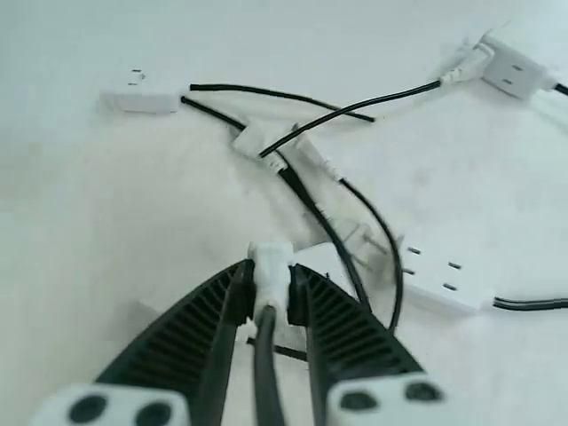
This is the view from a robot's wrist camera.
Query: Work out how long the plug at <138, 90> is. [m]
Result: 0.044
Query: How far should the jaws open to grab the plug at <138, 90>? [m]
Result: 0.027
